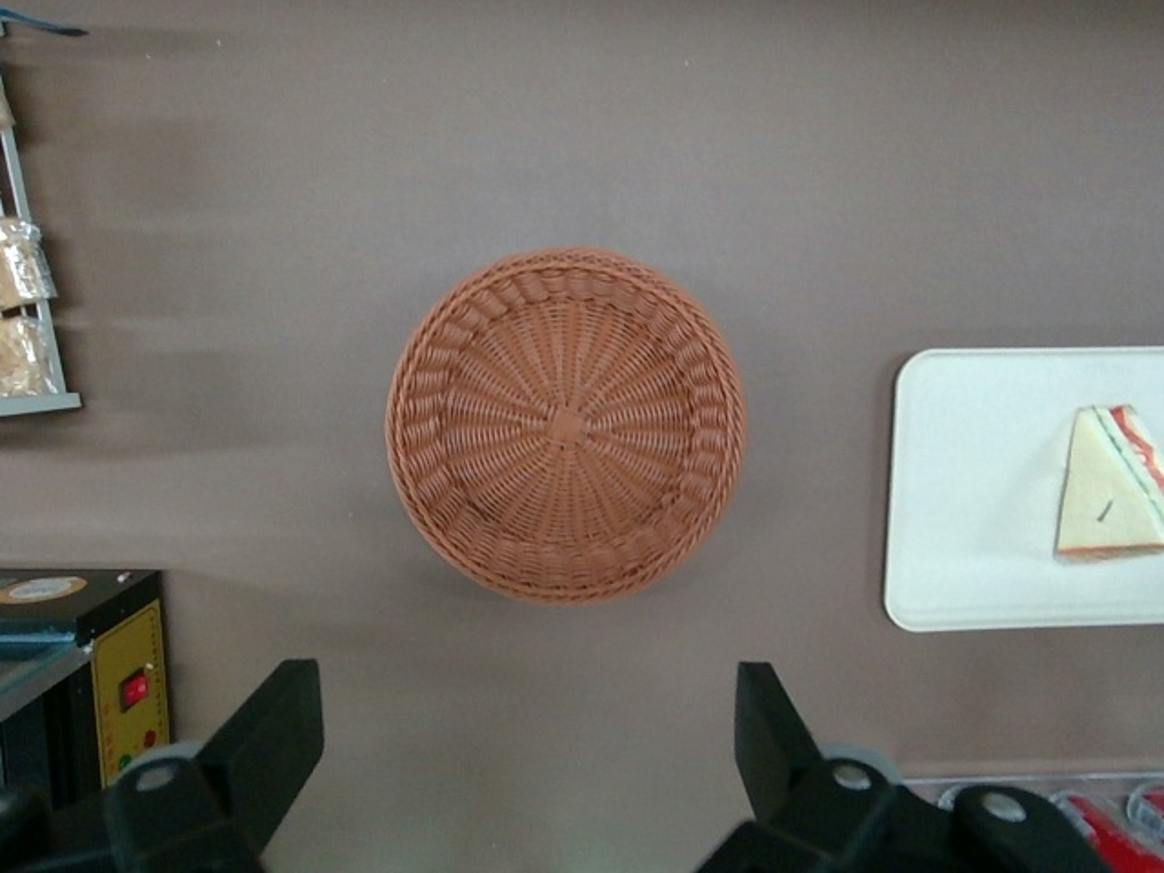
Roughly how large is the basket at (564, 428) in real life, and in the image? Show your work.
True span: about 29.1 cm
Edge pixels: (386, 426), (744, 426)
Span in the image = 744 - 386 = 358 px
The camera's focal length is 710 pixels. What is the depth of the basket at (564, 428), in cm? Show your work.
Distance from the camera = focal length * true span / span in the image = 710 * 29.1 / 358 = 57.7 cm
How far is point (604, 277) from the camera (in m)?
0.567
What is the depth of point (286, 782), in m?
0.132
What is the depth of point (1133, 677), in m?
0.694
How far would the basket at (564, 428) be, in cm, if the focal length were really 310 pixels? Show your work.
Distance from the camera = focal length * true span / span in the image = 310 * 29.1 / 358 = 25.2 cm
